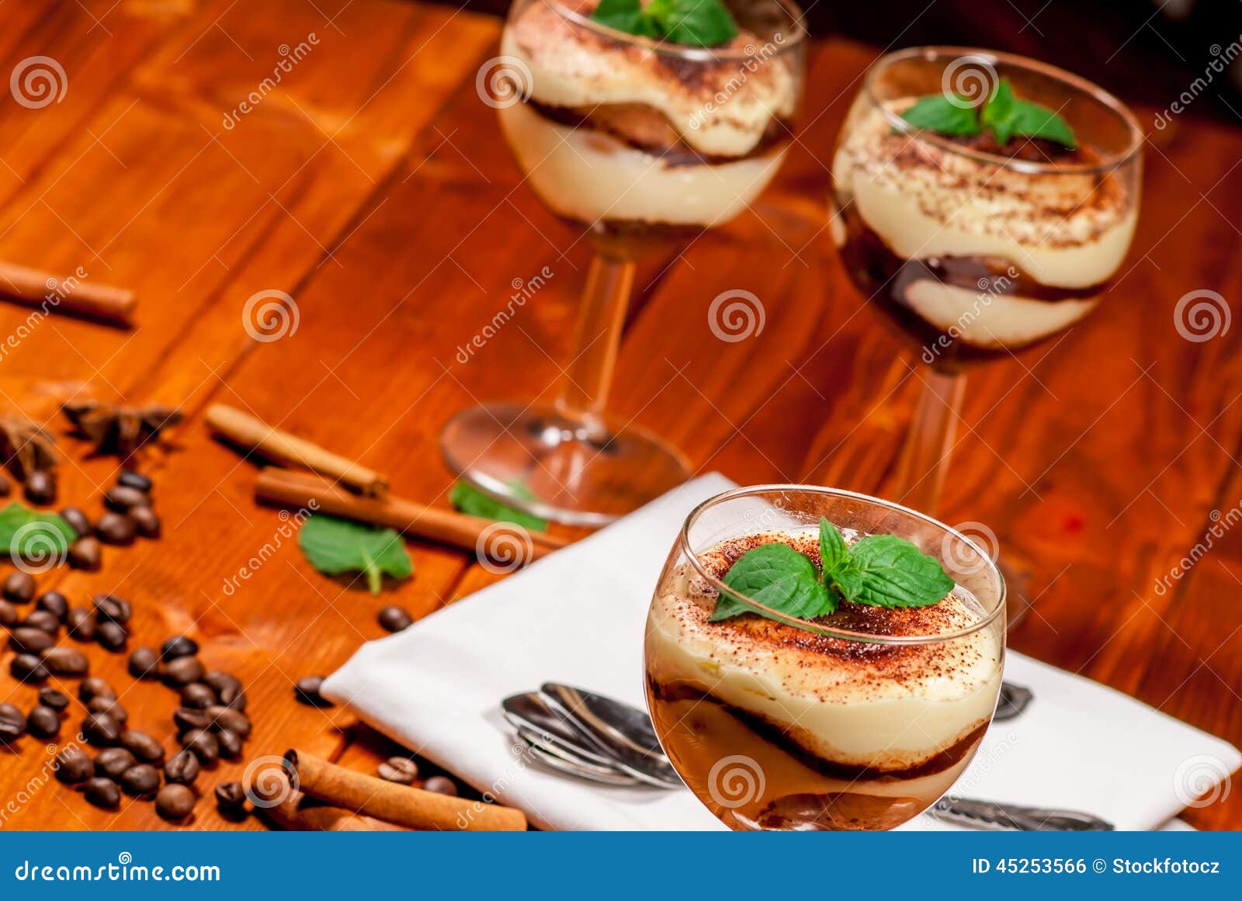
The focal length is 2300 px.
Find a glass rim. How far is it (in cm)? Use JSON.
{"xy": [821, 627], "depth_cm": 43.7}
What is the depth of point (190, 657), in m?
0.522
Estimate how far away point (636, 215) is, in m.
0.603
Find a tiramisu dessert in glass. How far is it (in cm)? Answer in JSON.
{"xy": [981, 215], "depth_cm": 57.0}
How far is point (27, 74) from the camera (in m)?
0.724
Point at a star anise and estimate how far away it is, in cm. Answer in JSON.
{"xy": [119, 424], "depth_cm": 58.2}
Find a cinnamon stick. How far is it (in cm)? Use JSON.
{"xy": [407, 518], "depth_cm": 58.0}
